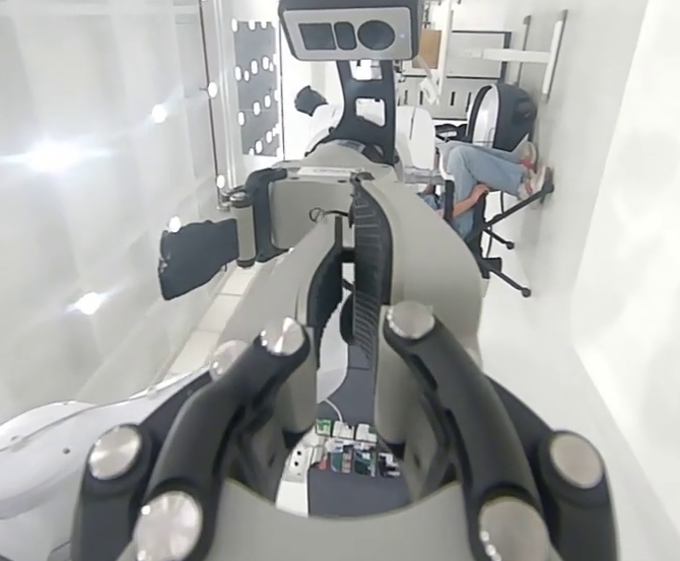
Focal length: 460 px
[request] Between the point at (504, 258) and the point at (258, 307), which is further from where the shot was taken? Tell me briefly.
[reply] That would be the point at (504, 258).
[request] For my depth test, please say which of the point at (151, 130) and the point at (607, 113) is the farther object. Tell me briefly.
[reply] I'd go with the point at (151, 130).
[request] Please determine how far apart the point at (136, 141) and the point at (660, 44) are. [metres] Tell me briefly.
[reply] Estimated: 6.36 m.
[request] The point at (185, 324): how much farther than the point at (136, 141)? [metres] Tell me briefly.
[reply] The point at (185, 324) is 1.45 m farther back.
[request] Please tell me the depth of the point at (660, 44) as seen from the camera. [metres] Tell me briefly.
[reply] That's 0.37 m.
[request] How far would I have to move to get from the point at (258, 307) to the point at (151, 130) in a straight line? [metres] Tell me briefly.
[reply] About 6.76 m.
